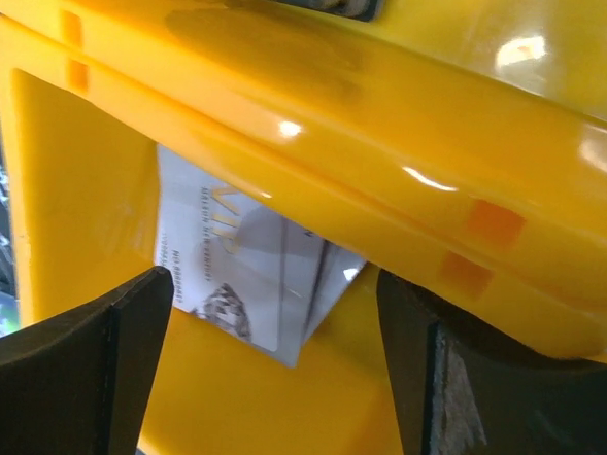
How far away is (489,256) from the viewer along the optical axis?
71 millimetres

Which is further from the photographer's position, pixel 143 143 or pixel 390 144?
pixel 143 143

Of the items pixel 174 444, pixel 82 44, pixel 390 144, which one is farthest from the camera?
pixel 174 444

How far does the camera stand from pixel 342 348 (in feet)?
0.622

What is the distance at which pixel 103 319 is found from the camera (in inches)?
3.78

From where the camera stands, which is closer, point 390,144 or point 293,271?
point 390,144

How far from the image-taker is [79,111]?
13.5 cm

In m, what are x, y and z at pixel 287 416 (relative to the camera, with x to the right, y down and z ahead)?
(-0.006, 0.071, 0.167)

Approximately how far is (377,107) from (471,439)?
2.32 inches

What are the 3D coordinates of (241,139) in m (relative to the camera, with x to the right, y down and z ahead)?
(-0.012, -0.017, 0.088)

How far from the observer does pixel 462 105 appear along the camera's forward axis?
3.88 inches

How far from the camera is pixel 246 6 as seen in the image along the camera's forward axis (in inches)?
5.28

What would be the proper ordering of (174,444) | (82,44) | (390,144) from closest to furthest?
(390,144) → (82,44) → (174,444)

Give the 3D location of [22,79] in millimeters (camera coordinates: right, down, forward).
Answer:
(-75, -40, 117)

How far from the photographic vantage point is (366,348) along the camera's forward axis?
0.184 metres

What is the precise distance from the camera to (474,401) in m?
0.071

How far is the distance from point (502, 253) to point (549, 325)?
14 millimetres

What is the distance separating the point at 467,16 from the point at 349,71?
0.151 ft

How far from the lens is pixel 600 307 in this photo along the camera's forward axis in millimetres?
67

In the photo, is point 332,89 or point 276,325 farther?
point 276,325
